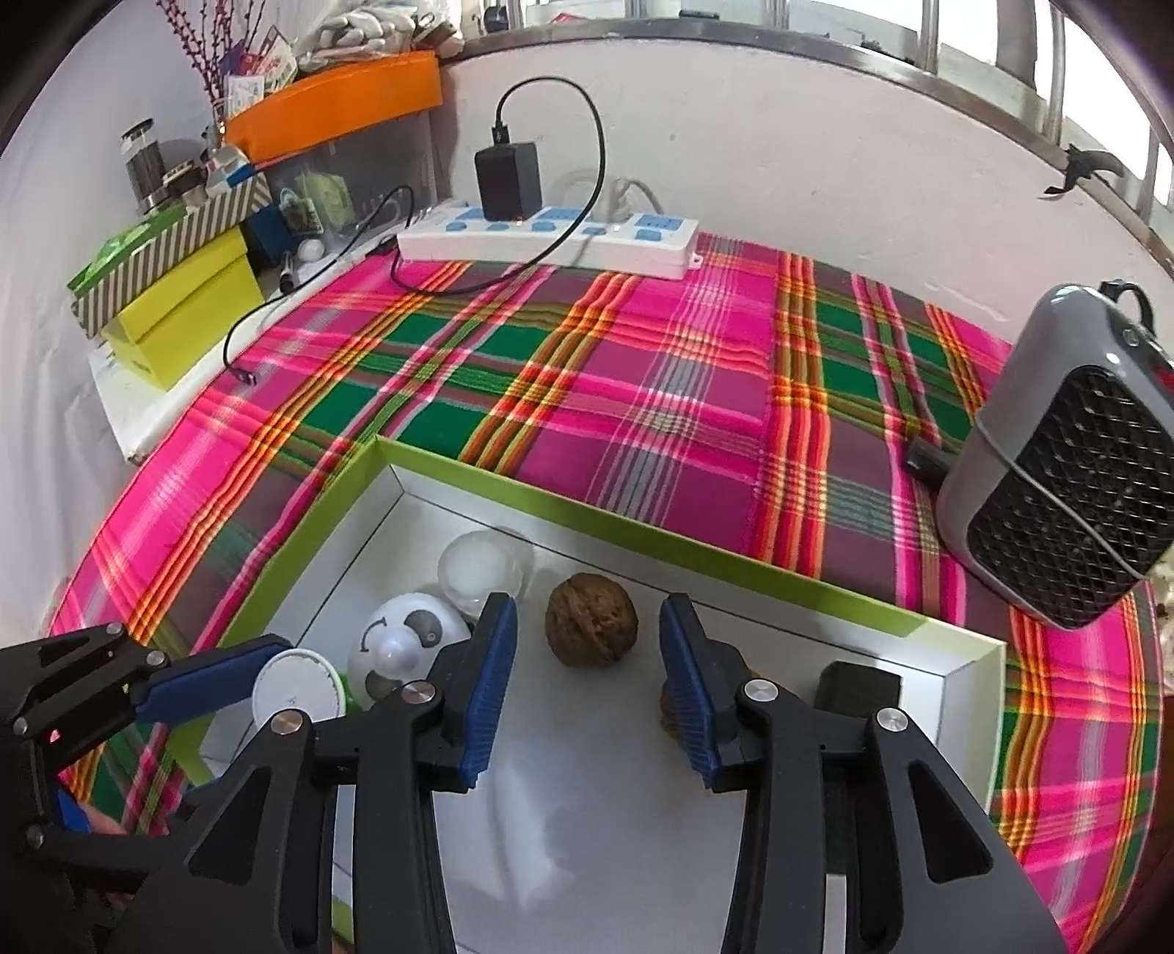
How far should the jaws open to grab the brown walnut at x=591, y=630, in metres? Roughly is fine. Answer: Somewhere near 0.03 metres.
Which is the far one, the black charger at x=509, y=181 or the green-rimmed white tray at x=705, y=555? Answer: I'd go with the black charger.
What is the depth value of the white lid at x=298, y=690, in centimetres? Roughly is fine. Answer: Somewhere near 10 centimetres.
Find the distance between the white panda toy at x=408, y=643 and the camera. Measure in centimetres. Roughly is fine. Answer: 12 centimetres or so.
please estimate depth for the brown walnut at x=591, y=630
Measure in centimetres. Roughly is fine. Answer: Roughly 12 centimetres from the viewpoint.
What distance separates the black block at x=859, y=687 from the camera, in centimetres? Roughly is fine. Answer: Estimated at 11 centimetres.
